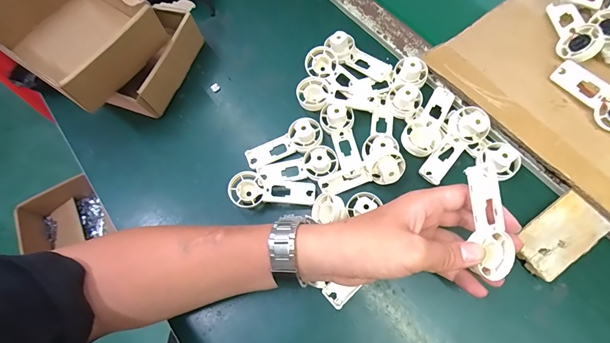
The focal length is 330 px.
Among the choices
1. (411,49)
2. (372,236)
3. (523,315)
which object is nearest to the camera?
(372,236)

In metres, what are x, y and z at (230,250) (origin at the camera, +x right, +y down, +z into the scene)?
(-0.063, 0.067, 0.276)

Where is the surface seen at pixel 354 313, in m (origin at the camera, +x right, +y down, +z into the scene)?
(0.050, 0.142, 0.324)

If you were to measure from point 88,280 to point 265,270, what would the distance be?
0.152 meters

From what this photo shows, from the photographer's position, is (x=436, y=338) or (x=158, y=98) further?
(x=158, y=98)

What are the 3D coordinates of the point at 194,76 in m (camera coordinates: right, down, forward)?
(-0.150, -0.128, 0.440)

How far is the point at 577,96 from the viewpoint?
0.347 metres

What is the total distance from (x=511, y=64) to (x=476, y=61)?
0.038 meters

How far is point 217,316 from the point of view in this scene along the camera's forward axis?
1.106 ft

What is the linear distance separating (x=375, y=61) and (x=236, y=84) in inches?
7.24

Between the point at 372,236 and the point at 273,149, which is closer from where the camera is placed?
the point at 372,236

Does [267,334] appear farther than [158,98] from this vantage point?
No

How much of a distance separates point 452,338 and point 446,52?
1.061ft

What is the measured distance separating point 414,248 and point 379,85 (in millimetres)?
238

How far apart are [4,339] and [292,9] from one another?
446 millimetres

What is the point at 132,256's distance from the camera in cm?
28.3

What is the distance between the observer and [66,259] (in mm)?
287

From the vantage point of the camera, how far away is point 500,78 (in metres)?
0.380

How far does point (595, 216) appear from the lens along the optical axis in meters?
0.317

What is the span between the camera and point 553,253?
0.308 meters

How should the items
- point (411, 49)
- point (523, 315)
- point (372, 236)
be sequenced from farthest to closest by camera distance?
point (411, 49) → point (523, 315) → point (372, 236)

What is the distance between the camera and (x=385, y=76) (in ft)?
1.311

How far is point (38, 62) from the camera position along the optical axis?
1.447 feet
